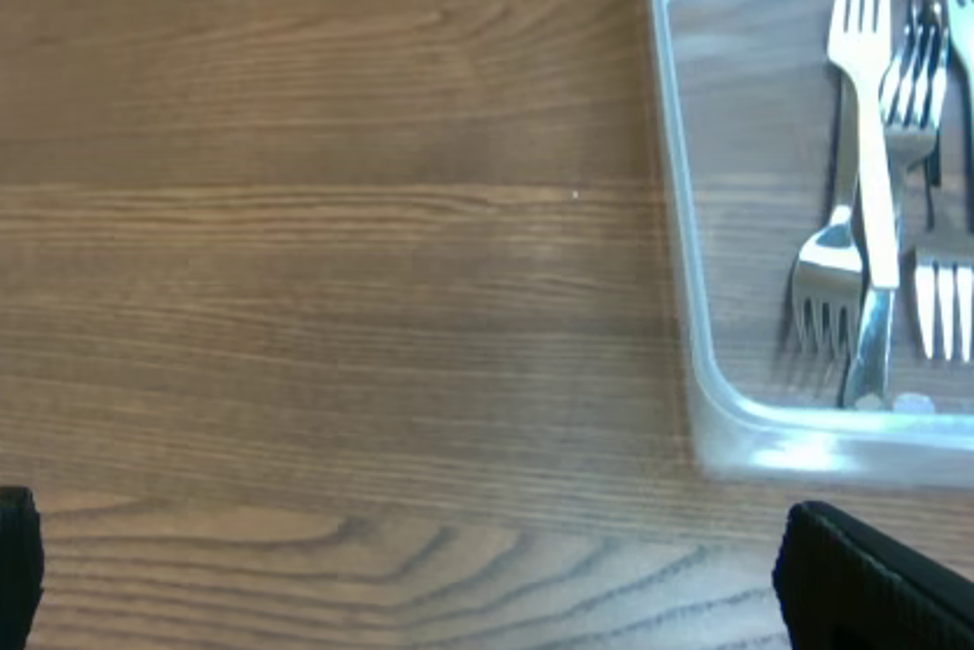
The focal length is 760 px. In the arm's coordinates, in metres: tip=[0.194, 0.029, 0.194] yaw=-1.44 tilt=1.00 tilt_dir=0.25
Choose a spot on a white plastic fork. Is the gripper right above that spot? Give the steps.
White plastic fork: pixel (860, 38)
Where the gripper would land: (507, 641)
Error right in the picture ≈ 0.185 m
Error up in the picture ≈ 0.261 m
Picture right, in the arm's axes = (cos(yaw), sin(yaw)) = (cos(-1.44), sin(-1.44)) = (0.130, -0.991)
Picture up, in the arm's axes = (-sin(yaw), cos(yaw)) = (0.991, 0.130)
Move = error right · picture right + error up · picture up = 0.185 · (0.130, -0.991) + 0.261 · (0.991, 0.130) = (0.283, -0.149) m
Goal = tip + move = (0.194, 0.029) + (0.283, -0.149) = (0.477, -0.120) m
Length of the move = √(0.283² + (-0.149)²) = 0.320 m
Lined up (within 0.02 m)? 0.320 ≥ 0.02, so no
